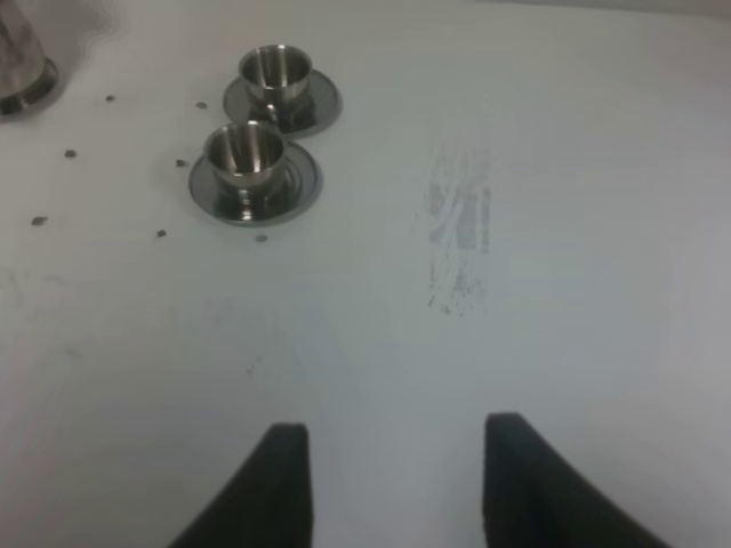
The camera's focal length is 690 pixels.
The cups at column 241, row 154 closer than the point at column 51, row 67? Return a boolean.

true

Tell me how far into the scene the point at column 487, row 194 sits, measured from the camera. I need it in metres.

roughly 0.524 metres

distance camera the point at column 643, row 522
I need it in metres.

roughly 0.369 metres

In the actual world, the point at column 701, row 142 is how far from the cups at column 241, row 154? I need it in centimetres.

roughly 36.4 centimetres

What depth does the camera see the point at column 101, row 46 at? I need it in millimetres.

roughly 642 millimetres

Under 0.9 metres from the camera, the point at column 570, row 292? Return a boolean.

true

